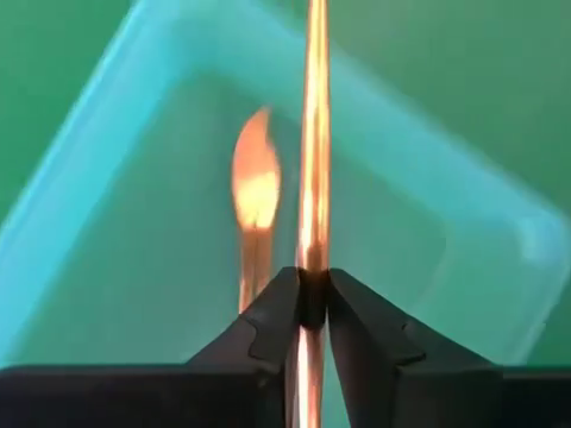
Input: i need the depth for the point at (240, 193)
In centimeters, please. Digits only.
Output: 19.8
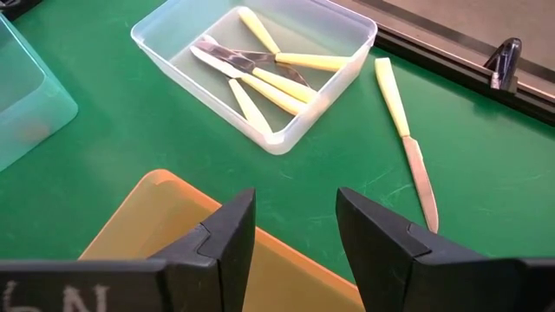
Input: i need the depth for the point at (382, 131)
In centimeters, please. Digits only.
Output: 32.7
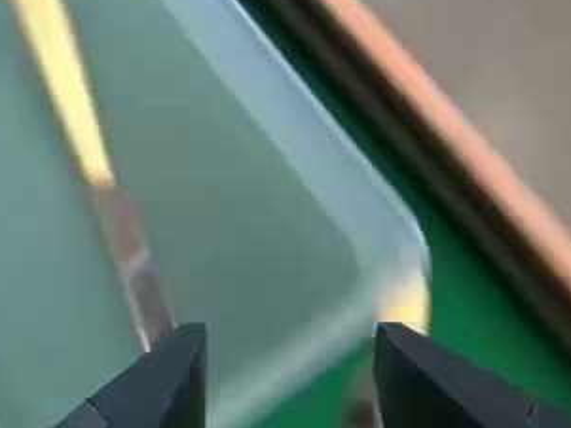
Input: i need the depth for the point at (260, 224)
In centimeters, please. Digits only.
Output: 27.5
